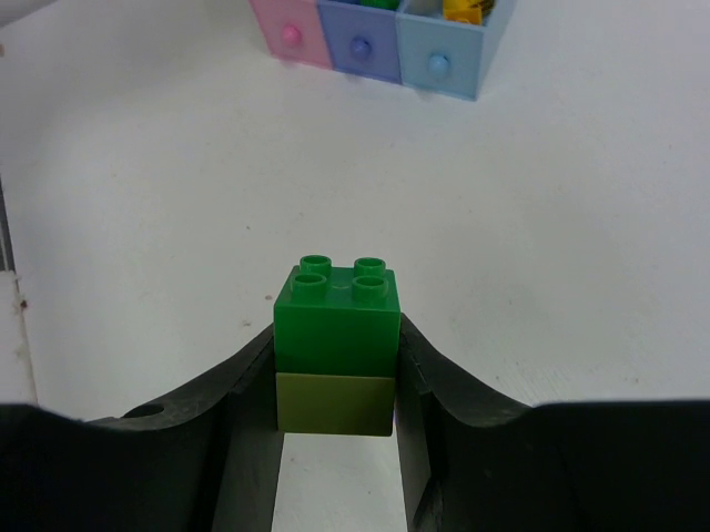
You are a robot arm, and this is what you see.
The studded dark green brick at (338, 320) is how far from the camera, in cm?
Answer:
10.9 cm
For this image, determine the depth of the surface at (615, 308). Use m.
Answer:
0.309 m
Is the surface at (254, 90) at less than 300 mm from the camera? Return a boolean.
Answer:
False
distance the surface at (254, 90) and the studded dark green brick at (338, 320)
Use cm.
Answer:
40.3 cm
